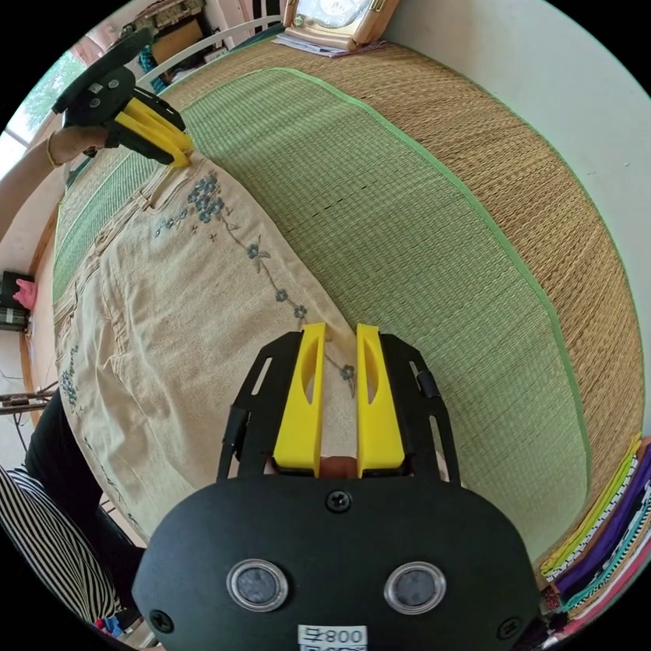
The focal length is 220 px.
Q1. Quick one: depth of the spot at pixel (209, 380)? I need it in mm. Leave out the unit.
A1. 191

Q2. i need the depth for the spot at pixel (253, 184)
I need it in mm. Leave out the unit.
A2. 205

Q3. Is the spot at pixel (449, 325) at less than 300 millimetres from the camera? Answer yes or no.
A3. yes

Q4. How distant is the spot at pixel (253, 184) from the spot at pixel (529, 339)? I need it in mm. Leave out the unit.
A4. 332

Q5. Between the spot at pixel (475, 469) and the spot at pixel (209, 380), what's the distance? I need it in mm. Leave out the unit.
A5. 280

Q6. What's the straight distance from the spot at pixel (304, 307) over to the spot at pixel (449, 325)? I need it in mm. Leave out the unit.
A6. 127

